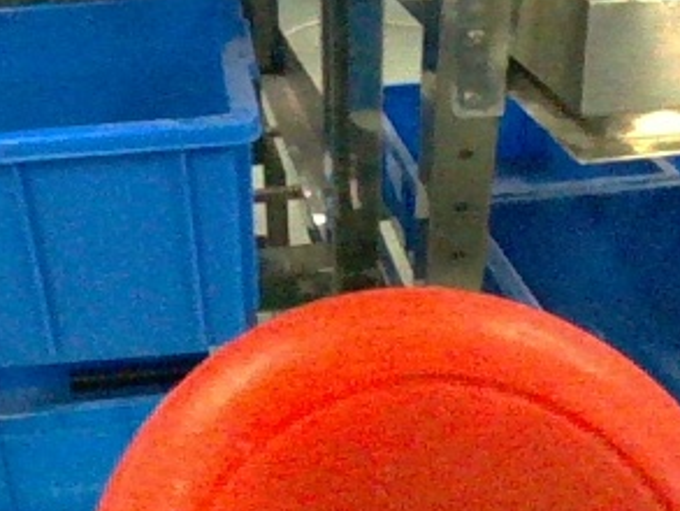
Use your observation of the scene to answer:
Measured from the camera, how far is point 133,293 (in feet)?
1.94

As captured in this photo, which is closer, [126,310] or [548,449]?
[548,449]

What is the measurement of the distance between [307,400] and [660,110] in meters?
0.55

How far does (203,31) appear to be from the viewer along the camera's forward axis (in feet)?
2.75

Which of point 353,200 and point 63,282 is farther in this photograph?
point 353,200

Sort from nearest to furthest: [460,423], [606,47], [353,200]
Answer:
1. [460,423]
2. [606,47]
3. [353,200]

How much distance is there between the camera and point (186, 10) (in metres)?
0.83

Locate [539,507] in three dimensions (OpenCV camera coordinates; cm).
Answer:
(1.6, 2.0, 7.8)

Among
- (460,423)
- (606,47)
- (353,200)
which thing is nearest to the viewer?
(460,423)

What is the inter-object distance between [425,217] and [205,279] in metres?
0.24

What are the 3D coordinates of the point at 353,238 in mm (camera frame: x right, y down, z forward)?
(9, -14, 727)

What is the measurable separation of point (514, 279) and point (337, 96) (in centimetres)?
40.2

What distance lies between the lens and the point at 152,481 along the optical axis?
0.259 feet

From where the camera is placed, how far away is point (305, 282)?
29.23 inches

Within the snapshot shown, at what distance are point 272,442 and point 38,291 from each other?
532 mm

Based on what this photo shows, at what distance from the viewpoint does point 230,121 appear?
538mm

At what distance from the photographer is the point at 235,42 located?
68.9 centimetres

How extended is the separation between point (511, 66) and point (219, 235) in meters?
0.29

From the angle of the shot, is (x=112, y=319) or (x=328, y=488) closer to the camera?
(x=328, y=488)

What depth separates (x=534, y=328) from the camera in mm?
79

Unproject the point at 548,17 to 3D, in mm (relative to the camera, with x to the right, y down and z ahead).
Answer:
(133, -154, 613)

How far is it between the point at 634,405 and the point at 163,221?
0.51 meters

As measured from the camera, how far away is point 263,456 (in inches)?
3.07
